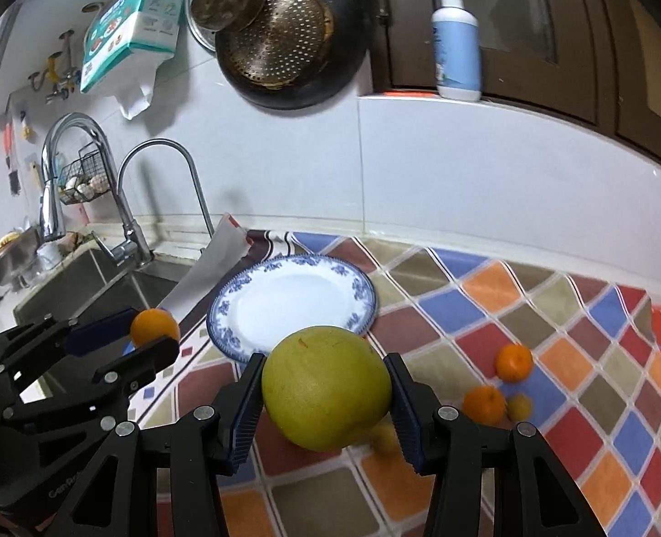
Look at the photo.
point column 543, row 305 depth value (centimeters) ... 31.3
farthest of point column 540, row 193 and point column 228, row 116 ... point column 228, row 116
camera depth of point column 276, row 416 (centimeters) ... 8.6
